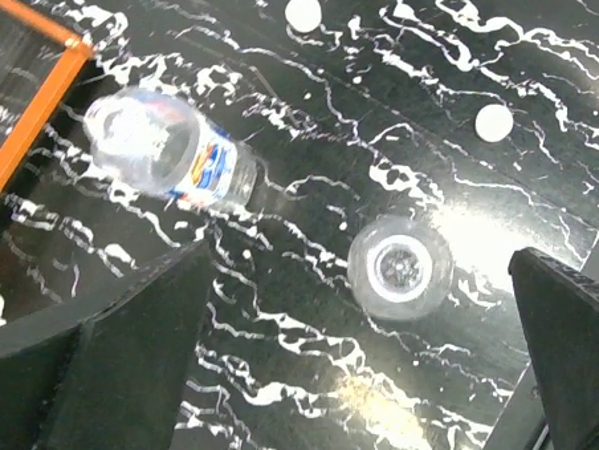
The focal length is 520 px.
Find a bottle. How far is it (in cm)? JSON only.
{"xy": [154, 142], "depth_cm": 31.2}
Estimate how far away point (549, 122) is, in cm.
46.6
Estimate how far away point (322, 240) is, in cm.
46.2
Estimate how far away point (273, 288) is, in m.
0.458
